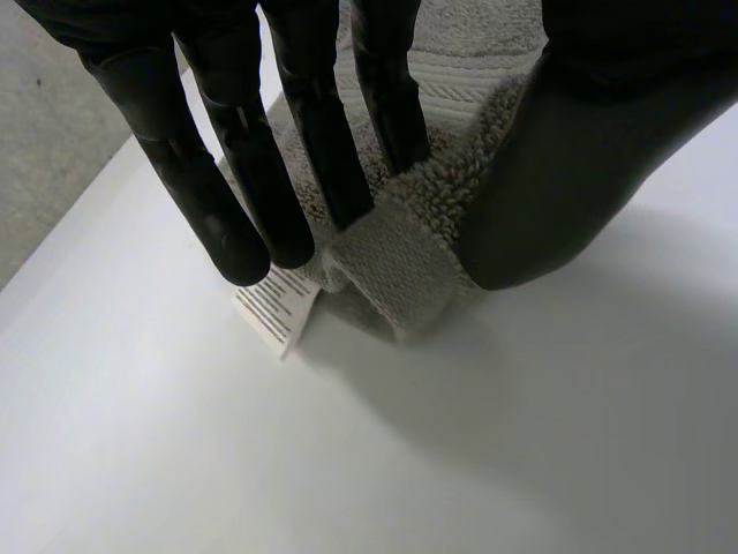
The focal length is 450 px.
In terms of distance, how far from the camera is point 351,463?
15.9 centimetres

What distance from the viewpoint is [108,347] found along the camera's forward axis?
10.49 inches

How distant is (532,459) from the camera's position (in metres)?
0.136

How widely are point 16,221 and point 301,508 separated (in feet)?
1.804

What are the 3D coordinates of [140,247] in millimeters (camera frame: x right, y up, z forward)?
(-162, 23, 316)

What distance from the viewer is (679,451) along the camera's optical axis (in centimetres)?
12.2

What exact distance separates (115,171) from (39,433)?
322 millimetres

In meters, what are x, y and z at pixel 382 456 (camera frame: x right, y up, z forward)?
(0.004, -0.060, 0.155)

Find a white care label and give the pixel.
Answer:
(277, 311)

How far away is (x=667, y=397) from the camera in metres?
0.129

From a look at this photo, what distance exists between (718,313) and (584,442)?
0.184 ft

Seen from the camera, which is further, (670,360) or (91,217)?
(91,217)

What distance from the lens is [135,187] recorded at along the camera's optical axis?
0.411 metres

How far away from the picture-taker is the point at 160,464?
19.7 cm

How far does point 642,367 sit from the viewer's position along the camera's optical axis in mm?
135

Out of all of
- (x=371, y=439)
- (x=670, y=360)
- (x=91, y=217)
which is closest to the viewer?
(x=670, y=360)

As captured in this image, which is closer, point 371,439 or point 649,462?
point 649,462

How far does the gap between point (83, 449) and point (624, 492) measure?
0.244m
